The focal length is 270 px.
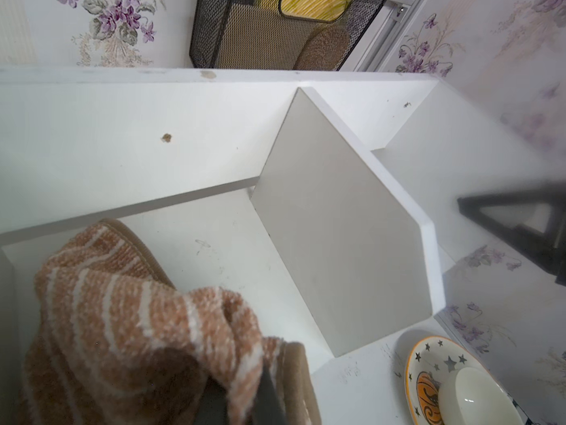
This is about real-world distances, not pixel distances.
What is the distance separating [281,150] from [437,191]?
189mm

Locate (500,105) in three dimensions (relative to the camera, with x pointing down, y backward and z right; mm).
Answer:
(-188, -569, 396)

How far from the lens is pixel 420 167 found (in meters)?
0.311

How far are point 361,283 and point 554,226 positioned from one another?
0.183 meters

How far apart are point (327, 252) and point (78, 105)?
15.9 centimetres

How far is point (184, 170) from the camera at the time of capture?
178mm

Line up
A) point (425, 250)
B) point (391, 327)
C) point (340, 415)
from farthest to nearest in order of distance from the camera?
point (340, 415)
point (391, 327)
point (425, 250)

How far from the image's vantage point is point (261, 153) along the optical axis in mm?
212

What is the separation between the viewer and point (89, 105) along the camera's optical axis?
109mm

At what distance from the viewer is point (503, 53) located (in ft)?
1.785

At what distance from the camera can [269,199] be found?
0.743 feet

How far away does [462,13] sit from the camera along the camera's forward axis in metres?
0.559

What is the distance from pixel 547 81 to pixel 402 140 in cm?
39.3

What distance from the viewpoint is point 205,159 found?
182 mm

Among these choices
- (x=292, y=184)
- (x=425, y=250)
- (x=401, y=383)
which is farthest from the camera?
(x=401, y=383)

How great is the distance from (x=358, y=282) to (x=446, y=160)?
18.8 centimetres

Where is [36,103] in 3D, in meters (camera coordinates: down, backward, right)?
(-0.042, -0.096, -0.102)

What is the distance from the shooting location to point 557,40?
501 millimetres

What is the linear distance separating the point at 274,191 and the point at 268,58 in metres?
0.244

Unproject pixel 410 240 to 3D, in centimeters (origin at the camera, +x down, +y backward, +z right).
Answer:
(1.2, -14.0, 5.8)

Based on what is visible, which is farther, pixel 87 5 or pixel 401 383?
pixel 401 383

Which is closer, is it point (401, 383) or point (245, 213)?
point (245, 213)

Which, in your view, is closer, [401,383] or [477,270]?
[401,383]
